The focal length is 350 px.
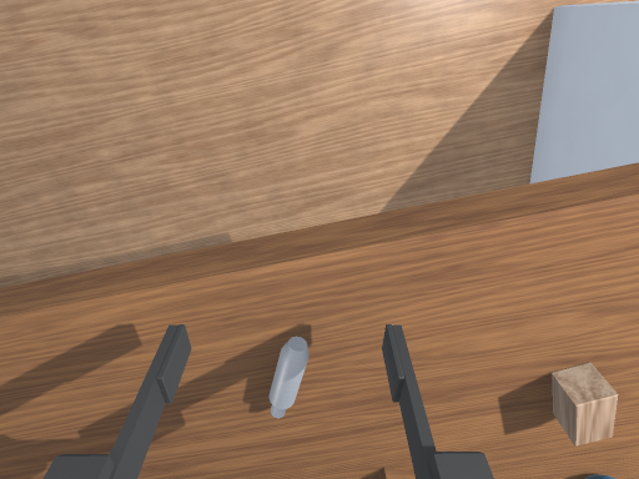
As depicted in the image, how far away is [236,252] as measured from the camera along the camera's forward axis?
0.167 m

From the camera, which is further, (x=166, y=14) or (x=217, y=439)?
(x=166, y=14)

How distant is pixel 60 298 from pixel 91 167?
0.808 m

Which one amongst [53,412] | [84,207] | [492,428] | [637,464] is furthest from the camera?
[84,207]

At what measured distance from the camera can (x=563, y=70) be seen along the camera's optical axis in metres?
0.718

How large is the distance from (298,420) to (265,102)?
70.3cm

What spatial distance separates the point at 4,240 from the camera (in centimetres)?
91.3

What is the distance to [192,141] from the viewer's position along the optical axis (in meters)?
0.808

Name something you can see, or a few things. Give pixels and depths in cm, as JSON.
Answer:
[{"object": "block", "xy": [584, 403], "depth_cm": 18.3}, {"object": "plug", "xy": [288, 376], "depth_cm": 16.8}]

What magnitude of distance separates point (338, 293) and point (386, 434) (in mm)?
124

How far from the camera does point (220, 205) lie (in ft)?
2.941

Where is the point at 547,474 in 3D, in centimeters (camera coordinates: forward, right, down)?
(26.8, 17.3, 17.9)

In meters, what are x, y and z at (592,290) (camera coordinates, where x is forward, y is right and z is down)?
(0.169, 0.131, 0.024)

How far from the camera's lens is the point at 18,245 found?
0.923m

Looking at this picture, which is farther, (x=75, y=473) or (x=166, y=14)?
(x=166, y=14)

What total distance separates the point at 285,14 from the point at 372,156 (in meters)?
0.350

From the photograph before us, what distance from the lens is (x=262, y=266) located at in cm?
15.3

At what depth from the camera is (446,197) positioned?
923mm
